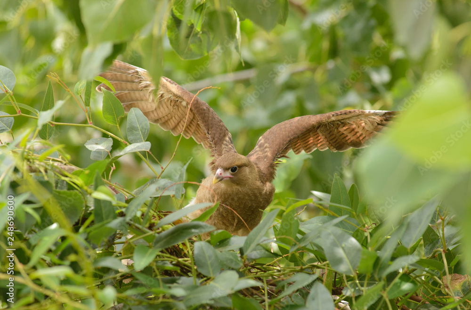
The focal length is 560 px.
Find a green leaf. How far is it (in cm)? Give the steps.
Position in the image: (180, 234)
Endpoints: (152, 243), (208, 224)
Size in pixels = sqrt((208 - 152)**2 + (243 - 224)**2) = 59 px
Actual size ~ 8.0 cm
Depth = focal length * actual size / size in pixels = 560 * 8.0 / 59 = 75.9 cm
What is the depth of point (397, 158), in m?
0.60
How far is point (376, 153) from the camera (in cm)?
59.7
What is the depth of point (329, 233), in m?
0.76
